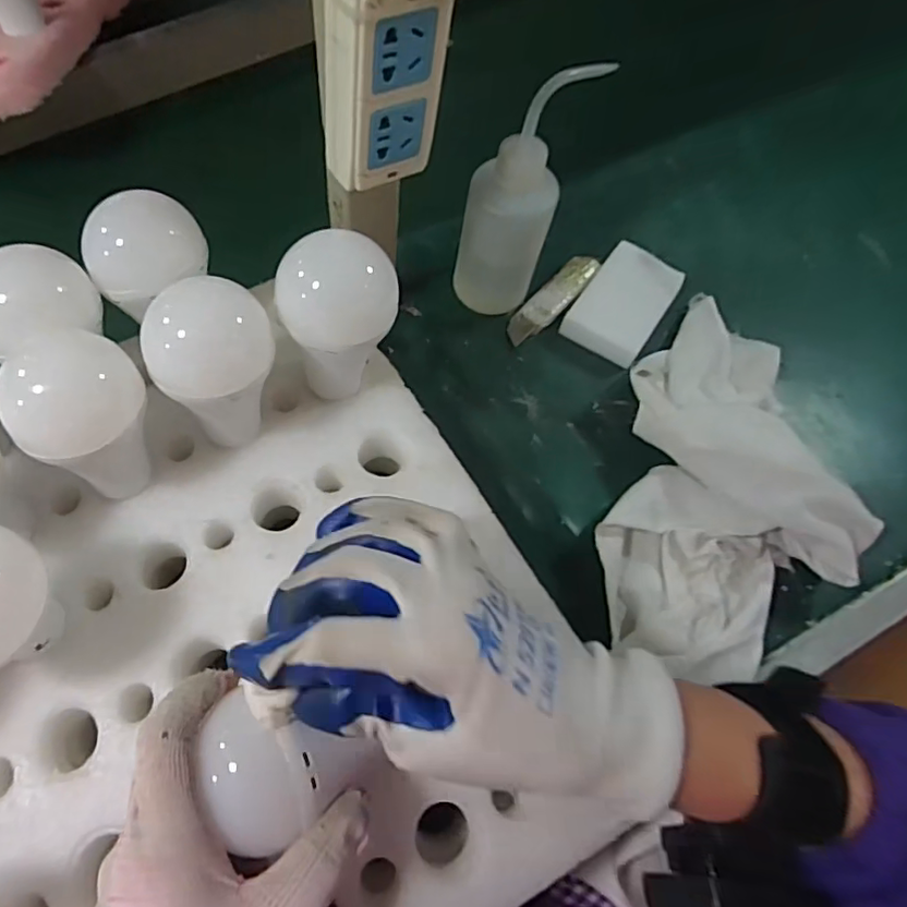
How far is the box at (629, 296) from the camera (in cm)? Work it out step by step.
Edge pixels: (653, 255), (590, 351)
Real span ≈ 9.2 cm
Span in the image = √((653 − 590)² + (351 − 255)²) = 115 px
Focal length ≈ 620 px
Distance = focal length × real span ÷ span in the image = 620 × 9.2 ÷ 115 = 49.6 cm
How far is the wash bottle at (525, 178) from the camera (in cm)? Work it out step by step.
Edge pixels: (569, 67), (471, 310)
Real span ≈ 18.8 cm
Span in the image = √((569 − 471)² + (310 − 67)²) = 262 px
Distance = focal length × real span ÷ span in the image = 620 × 18.8 ÷ 262 = 44.5 cm
